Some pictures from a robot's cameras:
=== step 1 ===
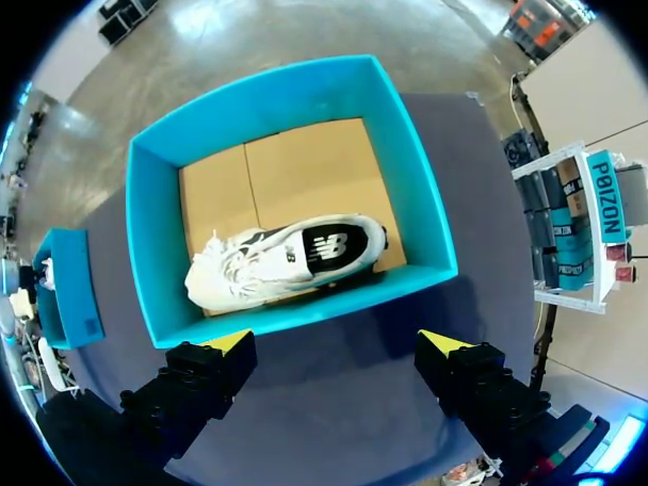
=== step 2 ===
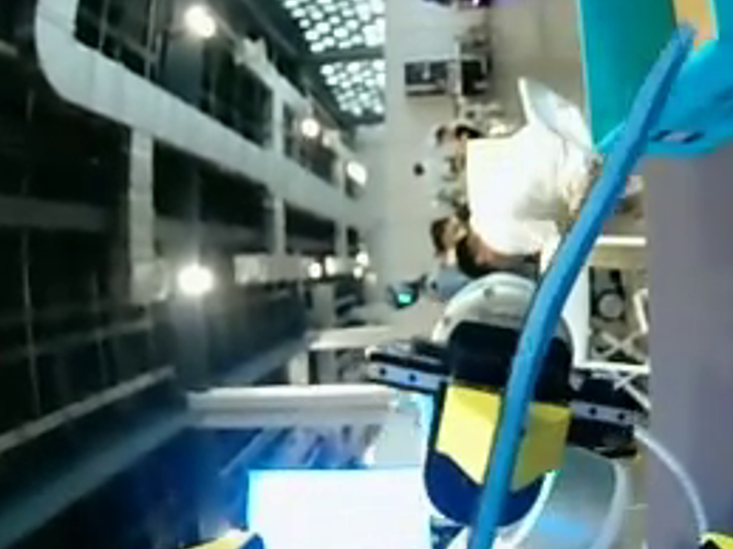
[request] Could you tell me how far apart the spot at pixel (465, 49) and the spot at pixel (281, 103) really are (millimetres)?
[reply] about 2678 millimeters
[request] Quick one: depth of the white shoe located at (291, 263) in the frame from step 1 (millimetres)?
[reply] about 234 millimeters
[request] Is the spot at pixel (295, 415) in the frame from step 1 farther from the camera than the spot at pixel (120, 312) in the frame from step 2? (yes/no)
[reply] no
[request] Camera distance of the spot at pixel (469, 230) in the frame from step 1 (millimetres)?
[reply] about 344 millimeters
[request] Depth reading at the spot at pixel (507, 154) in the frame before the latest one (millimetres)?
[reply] about 982 millimeters
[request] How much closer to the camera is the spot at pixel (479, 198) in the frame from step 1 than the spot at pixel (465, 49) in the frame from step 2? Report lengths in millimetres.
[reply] 6697 millimeters
